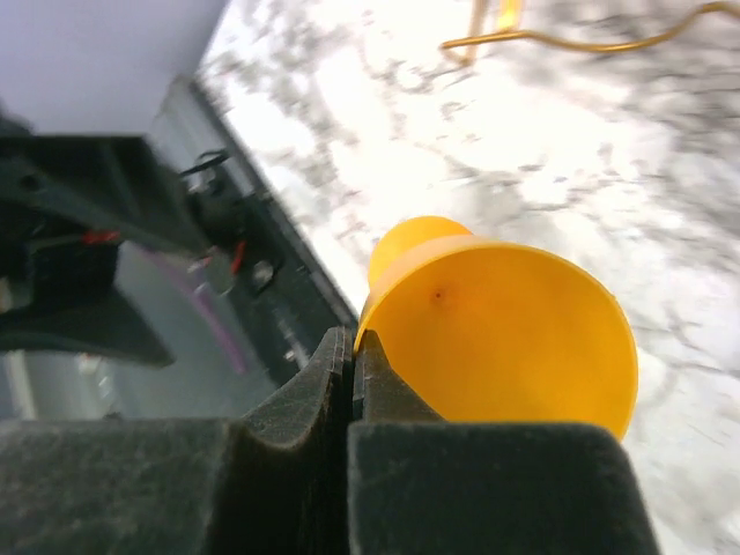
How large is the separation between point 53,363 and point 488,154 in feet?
8.060

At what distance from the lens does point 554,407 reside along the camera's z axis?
6.33 inches

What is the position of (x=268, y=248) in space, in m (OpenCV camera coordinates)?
(-0.122, -0.038, 0.528)

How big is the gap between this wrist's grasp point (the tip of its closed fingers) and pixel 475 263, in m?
0.057

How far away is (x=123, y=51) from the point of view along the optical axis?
0.621m

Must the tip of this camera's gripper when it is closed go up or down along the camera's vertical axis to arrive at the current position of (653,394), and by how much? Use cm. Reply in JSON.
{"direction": "down", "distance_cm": 5.2}

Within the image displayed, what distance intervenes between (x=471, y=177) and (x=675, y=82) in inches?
5.73

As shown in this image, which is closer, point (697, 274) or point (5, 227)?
point (5, 227)

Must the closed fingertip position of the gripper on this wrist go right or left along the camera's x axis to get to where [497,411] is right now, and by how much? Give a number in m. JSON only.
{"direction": "right", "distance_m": 0.053}

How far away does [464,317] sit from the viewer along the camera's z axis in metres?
0.185

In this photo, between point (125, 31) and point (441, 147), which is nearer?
point (441, 147)

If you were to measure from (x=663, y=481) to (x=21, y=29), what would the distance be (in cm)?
79.2

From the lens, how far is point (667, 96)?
279mm

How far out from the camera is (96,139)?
0.755 ft

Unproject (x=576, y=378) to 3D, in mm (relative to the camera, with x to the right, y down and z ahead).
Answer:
(71, 34, 157)

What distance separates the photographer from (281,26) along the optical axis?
52.8 cm

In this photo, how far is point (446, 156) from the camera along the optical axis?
381 mm

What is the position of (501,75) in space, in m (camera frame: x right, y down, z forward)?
(0.099, -0.160, 0.350)

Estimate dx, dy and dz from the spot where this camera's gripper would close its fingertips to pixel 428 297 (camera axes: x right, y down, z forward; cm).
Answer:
(2.8, -1.3, 3.6)

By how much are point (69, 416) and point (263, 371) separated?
6.497 ft

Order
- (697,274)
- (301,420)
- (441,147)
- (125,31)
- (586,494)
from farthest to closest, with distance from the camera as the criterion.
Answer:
1. (125,31)
2. (441,147)
3. (697,274)
4. (301,420)
5. (586,494)

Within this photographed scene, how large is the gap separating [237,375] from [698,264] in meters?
0.487

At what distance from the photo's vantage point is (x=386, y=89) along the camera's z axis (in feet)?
1.392

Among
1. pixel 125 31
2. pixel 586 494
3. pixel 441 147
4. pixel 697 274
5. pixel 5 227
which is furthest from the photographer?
pixel 125 31

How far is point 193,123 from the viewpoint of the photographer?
65.2 cm

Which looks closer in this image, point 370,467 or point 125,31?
point 370,467

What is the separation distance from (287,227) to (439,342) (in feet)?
1.192
